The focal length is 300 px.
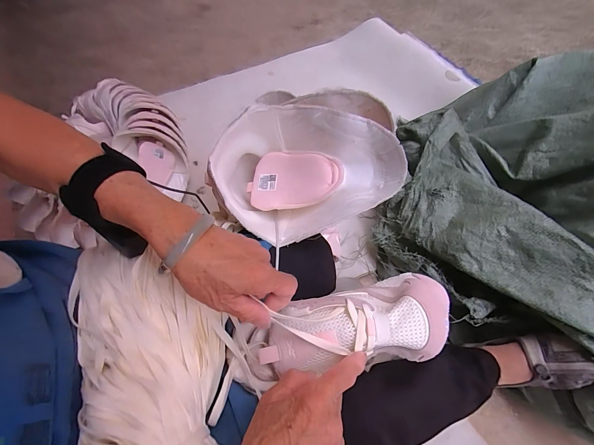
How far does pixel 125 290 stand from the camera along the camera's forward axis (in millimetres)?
295

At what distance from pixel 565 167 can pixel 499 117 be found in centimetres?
18.9

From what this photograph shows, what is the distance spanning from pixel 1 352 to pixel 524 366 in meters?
0.69

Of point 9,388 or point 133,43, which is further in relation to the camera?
point 133,43

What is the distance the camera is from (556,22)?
1.09 meters

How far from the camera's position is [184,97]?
0.98 meters

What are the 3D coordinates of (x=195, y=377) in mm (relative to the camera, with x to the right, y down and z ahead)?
(-100, 153, 296)

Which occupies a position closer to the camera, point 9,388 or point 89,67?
point 9,388

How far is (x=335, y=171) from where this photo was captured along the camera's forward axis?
0.37 m

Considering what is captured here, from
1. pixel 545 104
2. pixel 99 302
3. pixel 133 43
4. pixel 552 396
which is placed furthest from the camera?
pixel 133 43

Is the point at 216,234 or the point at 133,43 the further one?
the point at 133,43

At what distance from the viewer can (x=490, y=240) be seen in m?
0.55

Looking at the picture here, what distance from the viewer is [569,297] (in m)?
0.47

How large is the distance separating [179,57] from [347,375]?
1.14 m

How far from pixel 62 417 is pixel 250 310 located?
0.17 meters

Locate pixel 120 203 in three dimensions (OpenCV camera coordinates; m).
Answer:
(-0.137, -0.015, 0.233)

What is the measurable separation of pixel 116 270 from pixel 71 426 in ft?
0.44

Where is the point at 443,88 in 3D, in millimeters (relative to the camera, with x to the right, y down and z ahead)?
(418, -385, 863)

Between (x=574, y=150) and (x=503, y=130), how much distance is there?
0.14 meters

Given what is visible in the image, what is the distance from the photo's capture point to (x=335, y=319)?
0.31 m

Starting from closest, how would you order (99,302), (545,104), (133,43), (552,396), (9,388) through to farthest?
(9,388) < (99,302) < (552,396) < (545,104) < (133,43)

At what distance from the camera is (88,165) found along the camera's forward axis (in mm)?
240

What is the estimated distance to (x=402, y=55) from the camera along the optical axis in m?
0.88
